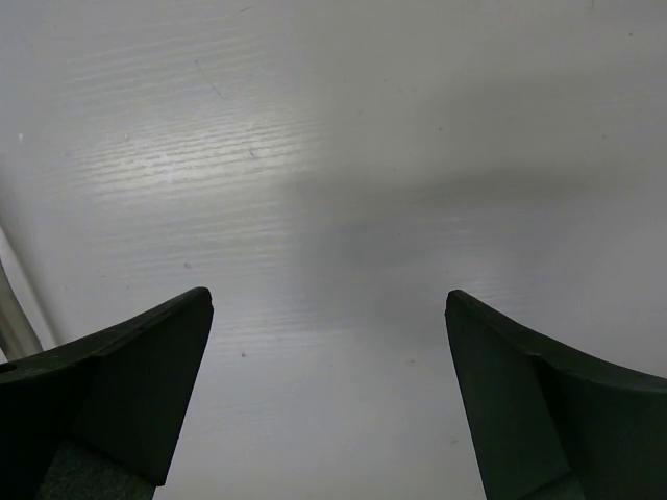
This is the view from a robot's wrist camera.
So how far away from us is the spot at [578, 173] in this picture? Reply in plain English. Approximately 20.9 cm.
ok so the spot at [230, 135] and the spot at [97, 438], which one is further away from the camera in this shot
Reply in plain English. The farther one is the spot at [230, 135].
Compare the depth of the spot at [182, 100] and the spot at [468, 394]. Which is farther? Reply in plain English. That's the spot at [182, 100].
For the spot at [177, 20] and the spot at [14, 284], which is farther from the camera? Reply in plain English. The spot at [14, 284] is further away.
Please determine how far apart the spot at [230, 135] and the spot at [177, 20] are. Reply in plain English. The distance is about 6.0 cm.
